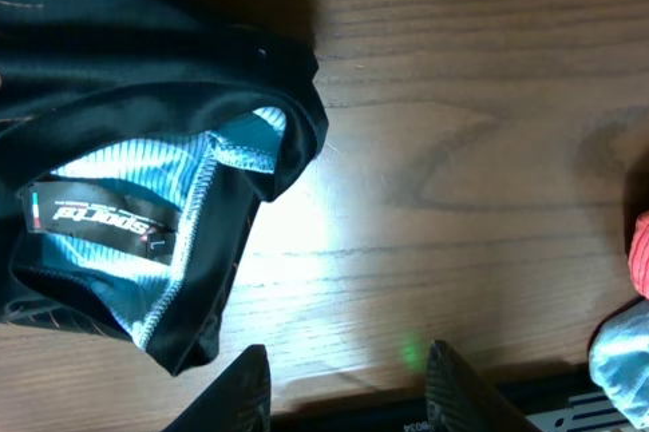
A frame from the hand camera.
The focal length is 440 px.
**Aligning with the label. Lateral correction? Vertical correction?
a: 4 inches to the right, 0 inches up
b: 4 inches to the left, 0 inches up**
b

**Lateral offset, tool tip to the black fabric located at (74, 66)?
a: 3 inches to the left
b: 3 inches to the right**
a

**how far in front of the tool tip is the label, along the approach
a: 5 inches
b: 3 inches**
b

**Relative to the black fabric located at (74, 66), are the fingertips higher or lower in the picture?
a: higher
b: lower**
b

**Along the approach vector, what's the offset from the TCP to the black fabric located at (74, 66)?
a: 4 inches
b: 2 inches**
b

